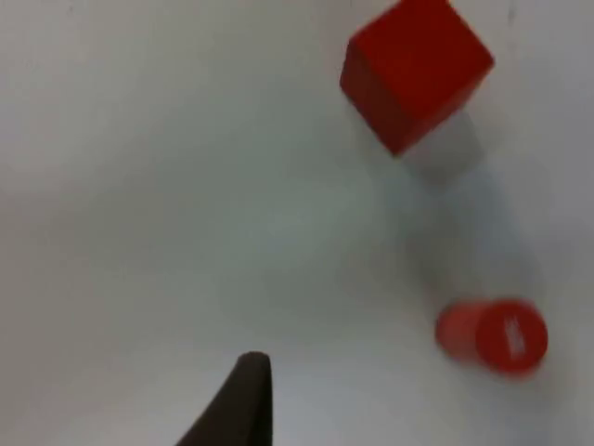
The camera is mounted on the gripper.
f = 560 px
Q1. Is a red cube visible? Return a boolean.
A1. true

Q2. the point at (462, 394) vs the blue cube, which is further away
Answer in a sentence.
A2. This photo doesn't show any blue cube.

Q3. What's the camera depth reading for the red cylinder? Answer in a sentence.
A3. From where the picture was taken, the red cylinder is about 8.6 in away.

